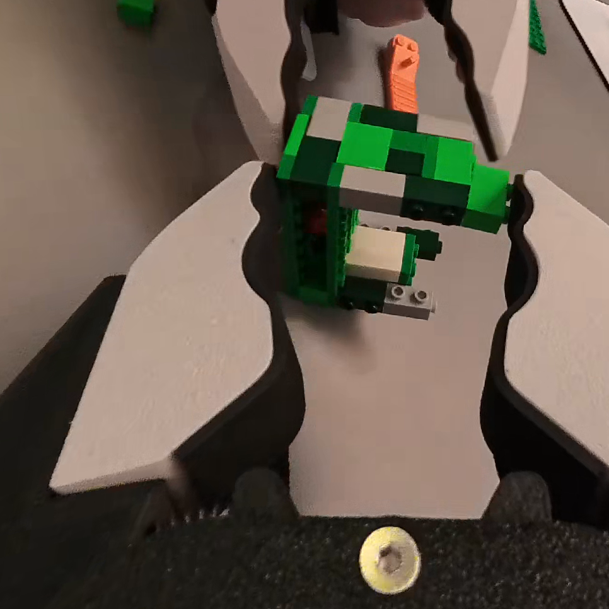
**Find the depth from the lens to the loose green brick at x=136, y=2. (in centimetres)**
18.5 centimeters, roughly.

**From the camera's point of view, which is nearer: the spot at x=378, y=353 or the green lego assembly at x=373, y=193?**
The green lego assembly at x=373, y=193 is the nearer one.

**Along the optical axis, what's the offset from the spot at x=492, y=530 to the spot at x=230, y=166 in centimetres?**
Something like 13.6 centimeters.

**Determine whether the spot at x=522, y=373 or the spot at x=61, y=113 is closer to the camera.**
Going with the spot at x=522, y=373.

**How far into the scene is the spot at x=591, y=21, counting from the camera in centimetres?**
It's about 39.0 centimeters away.

